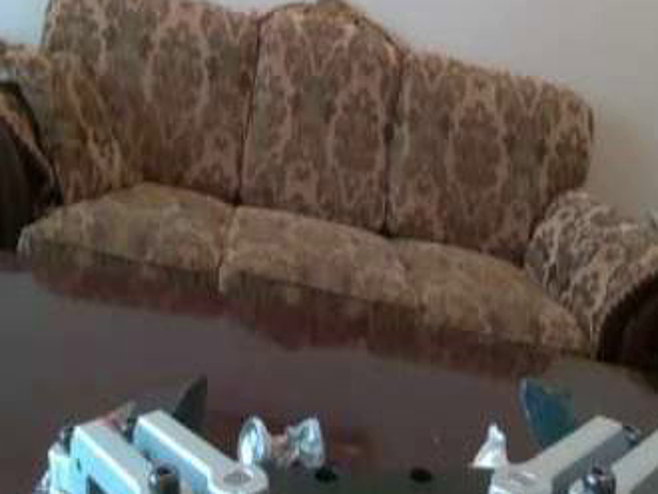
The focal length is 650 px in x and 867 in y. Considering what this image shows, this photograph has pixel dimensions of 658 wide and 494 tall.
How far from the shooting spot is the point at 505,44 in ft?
8.71

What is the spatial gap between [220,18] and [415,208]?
0.88 metres

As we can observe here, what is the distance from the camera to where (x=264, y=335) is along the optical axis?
1.28m

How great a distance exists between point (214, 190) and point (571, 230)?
1.24m

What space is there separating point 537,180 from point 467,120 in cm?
31.4

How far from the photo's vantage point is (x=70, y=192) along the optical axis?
184.0 cm

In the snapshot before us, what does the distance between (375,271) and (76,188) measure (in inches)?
34.81

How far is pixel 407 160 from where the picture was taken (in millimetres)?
2368

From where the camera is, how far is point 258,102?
2.32 m

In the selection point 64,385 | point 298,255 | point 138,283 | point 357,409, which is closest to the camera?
point 64,385

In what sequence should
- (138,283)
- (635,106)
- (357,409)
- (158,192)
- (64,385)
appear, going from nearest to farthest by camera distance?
1. (64,385)
2. (357,409)
3. (138,283)
4. (158,192)
5. (635,106)

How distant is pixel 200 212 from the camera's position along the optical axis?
2.07 meters

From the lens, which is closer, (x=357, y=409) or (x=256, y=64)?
(x=357, y=409)

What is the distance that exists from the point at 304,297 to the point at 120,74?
992 millimetres

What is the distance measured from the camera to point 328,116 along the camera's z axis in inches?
92.12

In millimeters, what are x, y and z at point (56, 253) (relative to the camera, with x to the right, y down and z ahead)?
(-717, 11, 1706)

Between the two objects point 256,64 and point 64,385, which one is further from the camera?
point 256,64

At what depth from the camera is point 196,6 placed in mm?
2286

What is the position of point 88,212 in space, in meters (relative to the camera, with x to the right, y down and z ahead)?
(-0.672, -0.077, 1.805)

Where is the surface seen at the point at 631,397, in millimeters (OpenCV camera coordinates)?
(644, 238, 1399)

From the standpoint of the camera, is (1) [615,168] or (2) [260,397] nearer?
(2) [260,397]

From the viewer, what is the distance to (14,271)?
1279 millimetres

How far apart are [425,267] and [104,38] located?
125.5 cm
